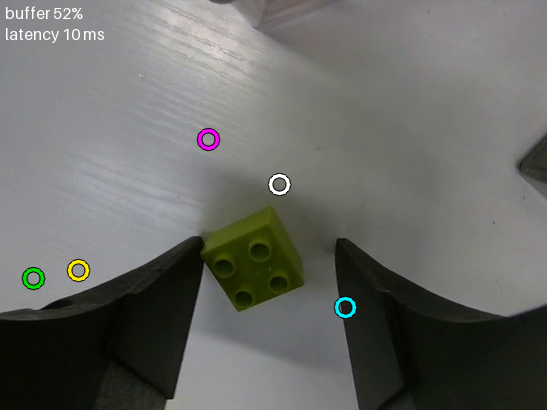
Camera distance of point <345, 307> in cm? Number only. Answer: 12.7
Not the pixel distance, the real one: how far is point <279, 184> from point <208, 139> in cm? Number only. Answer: 3.5
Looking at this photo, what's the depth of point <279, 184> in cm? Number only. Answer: 14.2
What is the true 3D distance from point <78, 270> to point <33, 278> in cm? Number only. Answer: 2.4
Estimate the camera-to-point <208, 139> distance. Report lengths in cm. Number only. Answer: 13.6
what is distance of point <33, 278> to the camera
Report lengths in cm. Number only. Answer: 16.1
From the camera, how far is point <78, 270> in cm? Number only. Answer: 15.9
